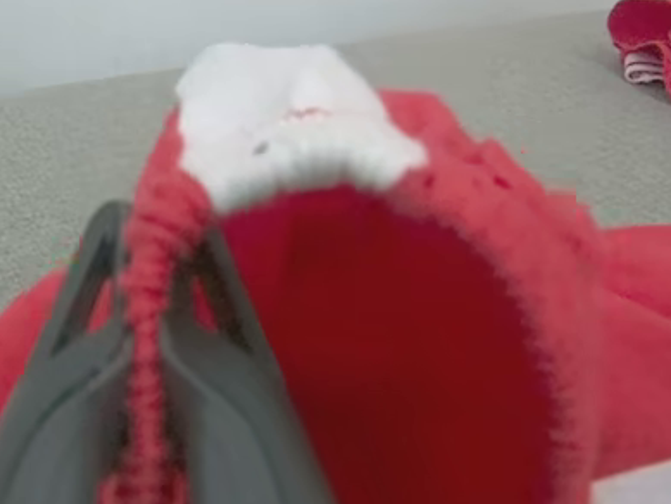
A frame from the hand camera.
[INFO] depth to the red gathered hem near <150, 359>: 3.0 in
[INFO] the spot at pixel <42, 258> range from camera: 9.2 in
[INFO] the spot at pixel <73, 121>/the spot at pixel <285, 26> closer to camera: the spot at pixel <73, 121>
